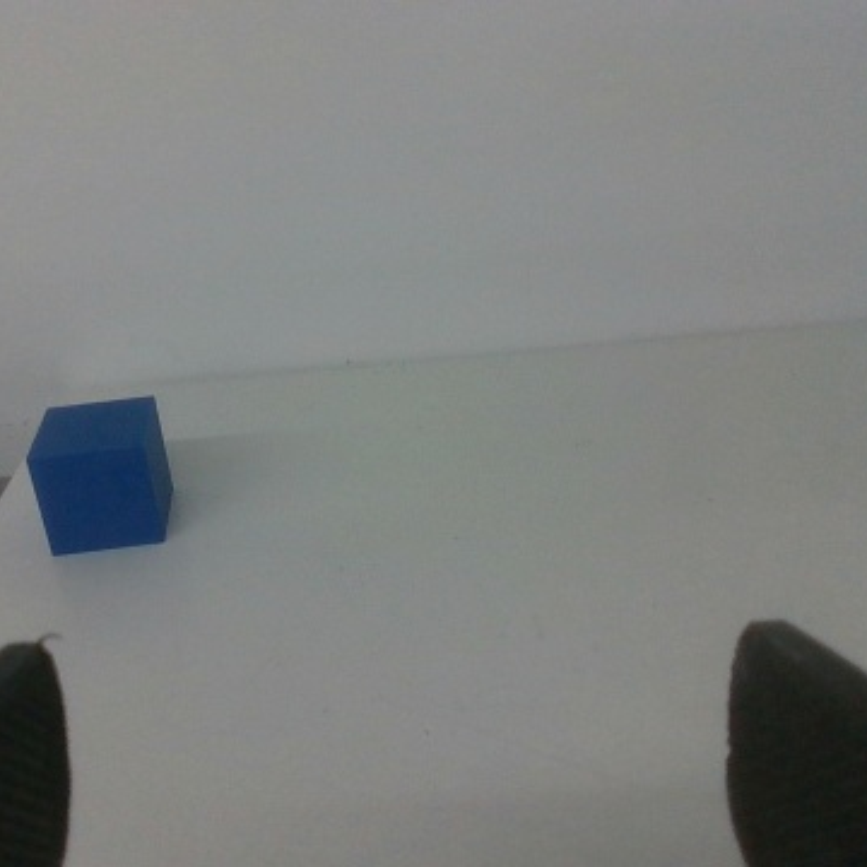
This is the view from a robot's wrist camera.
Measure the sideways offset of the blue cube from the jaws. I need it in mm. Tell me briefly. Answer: 114 mm left or so.
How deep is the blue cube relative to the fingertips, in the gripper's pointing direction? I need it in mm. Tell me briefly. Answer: 330 mm more.
